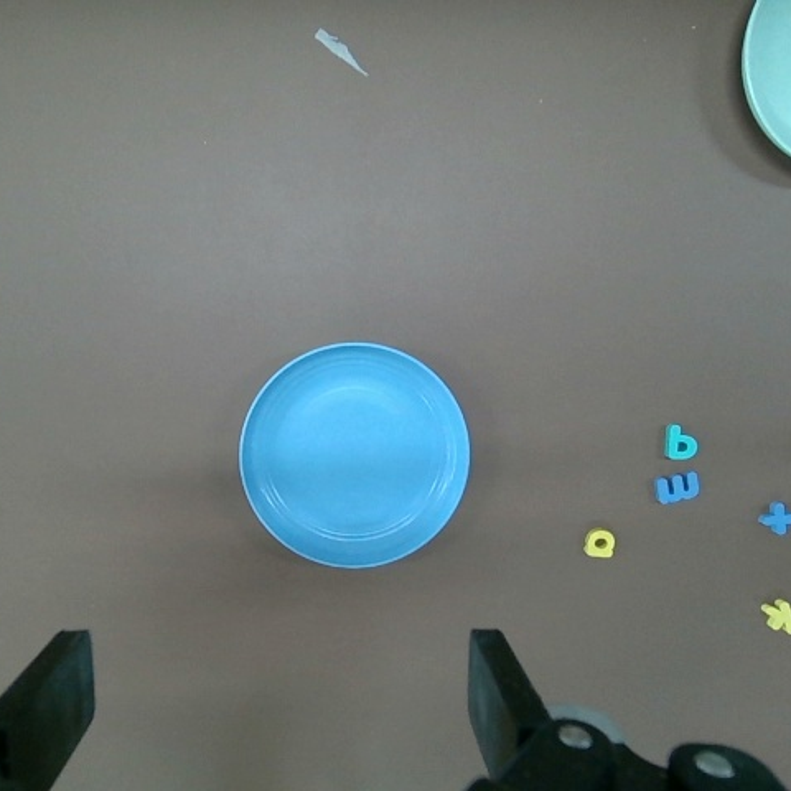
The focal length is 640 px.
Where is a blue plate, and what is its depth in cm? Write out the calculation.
Position in the image: (356, 432)
Opposite edges: (239, 455), (468, 455)
Size in pixels = 468 - 239 = 229 px
Actual size ≈ 19.7 cm
Depth = focal length * actual size / size in pixels = 640 * 19.7 / 229 = 55.1 cm
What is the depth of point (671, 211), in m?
0.55
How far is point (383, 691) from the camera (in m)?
0.60
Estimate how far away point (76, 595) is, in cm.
59.1
